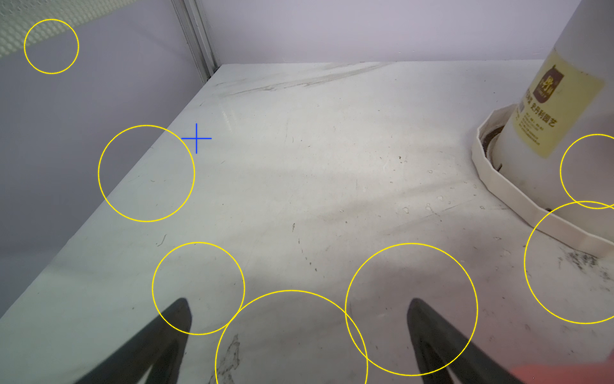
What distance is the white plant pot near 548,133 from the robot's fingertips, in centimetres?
19.3 centimetres
